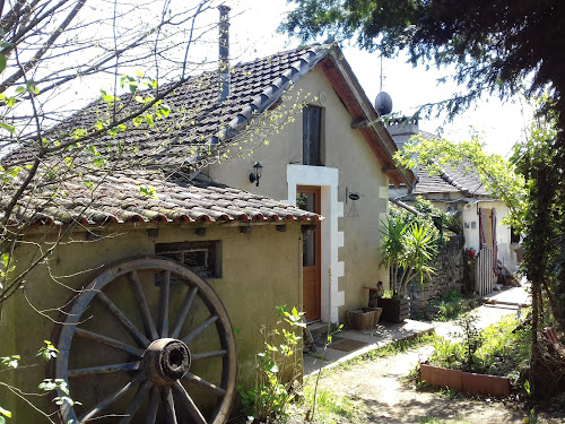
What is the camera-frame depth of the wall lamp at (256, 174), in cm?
821.9
